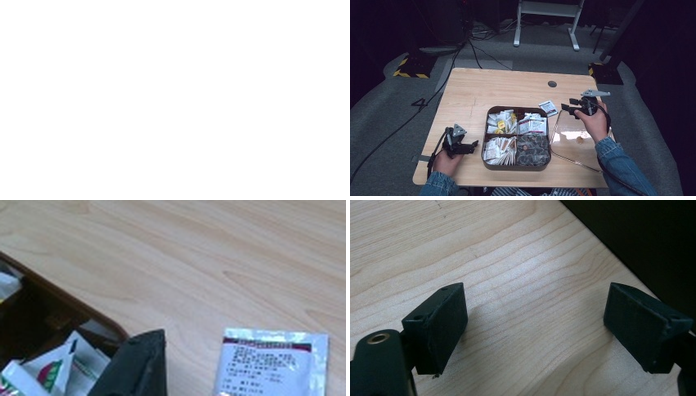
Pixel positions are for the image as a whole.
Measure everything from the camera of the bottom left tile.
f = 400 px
Looking at this photo, what's the depth of the sachet at (265, 388)?
A: 0.66 m
B: 1.11 m
C: 0.39 m
D: 0.23 m
D: 0.23 m
From the camera, how far is pixel (11, 326)?
A: 0.27 m
B: 0.12 m
C: 0.59 m
A: 0.27 m
Can you tell me which is farther away, pixel (57, 251) or pixel (312, 315)?
A: pixel (57, 251)
B: pixel (312, 315)
A: pixel (57, 251)
Checking: how far is pixel (200, 231) from my camera right now?
A: 0.24 m
B: 0.36 m
B: 0.36 m
